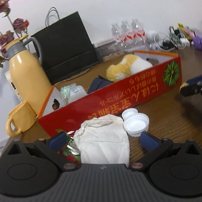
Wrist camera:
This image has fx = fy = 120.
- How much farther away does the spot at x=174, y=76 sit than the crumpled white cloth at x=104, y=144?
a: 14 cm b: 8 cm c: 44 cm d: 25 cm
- b
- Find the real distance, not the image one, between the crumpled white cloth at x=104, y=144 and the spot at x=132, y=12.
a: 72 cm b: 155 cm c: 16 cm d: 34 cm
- a
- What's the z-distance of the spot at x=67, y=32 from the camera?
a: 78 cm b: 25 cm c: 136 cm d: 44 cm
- d
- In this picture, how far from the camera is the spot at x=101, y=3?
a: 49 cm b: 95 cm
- a
